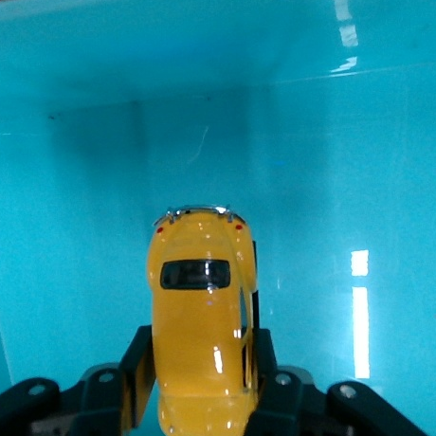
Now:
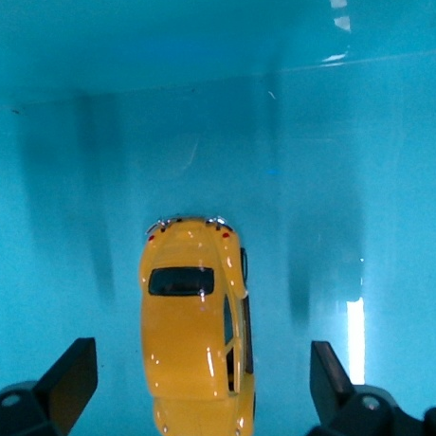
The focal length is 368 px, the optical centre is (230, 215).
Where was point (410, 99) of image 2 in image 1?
[407, 104]
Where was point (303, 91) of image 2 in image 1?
[309, 98]
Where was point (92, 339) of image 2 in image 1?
on the gripper
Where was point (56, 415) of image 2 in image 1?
on the gripper
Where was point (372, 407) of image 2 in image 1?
on the gripper
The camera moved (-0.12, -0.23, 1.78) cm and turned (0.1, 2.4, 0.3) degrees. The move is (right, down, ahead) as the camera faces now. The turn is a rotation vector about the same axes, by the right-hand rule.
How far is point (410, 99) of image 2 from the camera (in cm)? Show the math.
Same point in image 1: (407, 104)
Lens distortion: small
Without the rotation = (407, 104) rotated by (-0.1, -2.4, -0.3) degrees = (388, 106)
Parallax in x = 388 - 410 = -22 px
Pixels from centre = 388 - 230 = 158 px
Depth = (focal length · move right - pixels from centre · move ahead) / parallax = (368 · (-0.12) - 158 · 1.78) / (-22) = (-44.16 - 281.24) / (-22) = -325.4 / (-22) = 14.8 cm
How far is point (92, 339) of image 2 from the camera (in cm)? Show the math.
Same point in image 1: it moves with the camera, so can't triangulate
Depth by eye ≈ 14.8 cm
